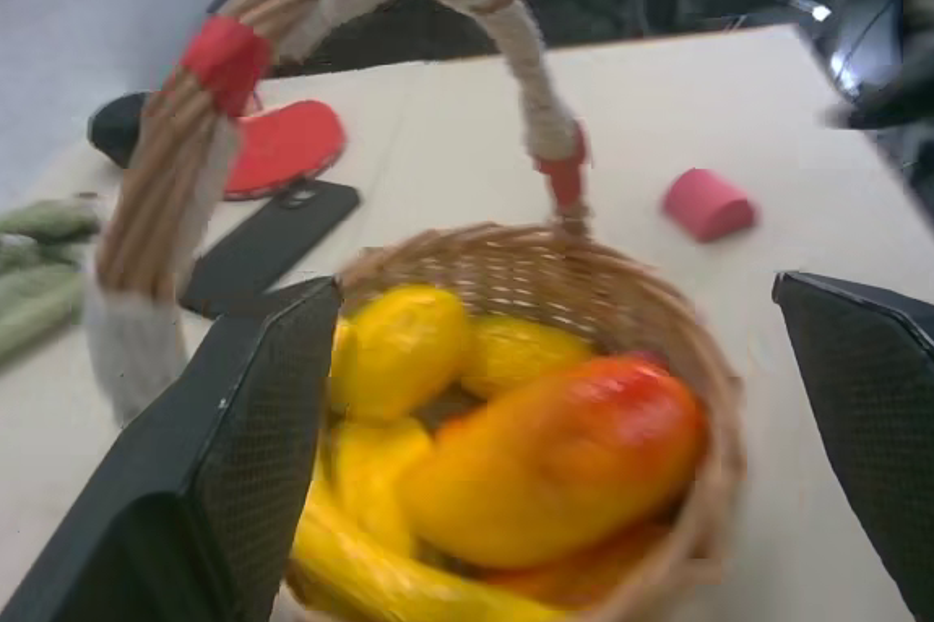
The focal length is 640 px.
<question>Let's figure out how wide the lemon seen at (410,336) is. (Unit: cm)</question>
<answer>About 5.7 cm</answer>
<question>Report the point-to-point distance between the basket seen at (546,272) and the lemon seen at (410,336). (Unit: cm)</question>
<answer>About 7.4 cm</answer>
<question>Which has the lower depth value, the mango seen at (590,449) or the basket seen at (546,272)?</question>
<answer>The mango</answer>
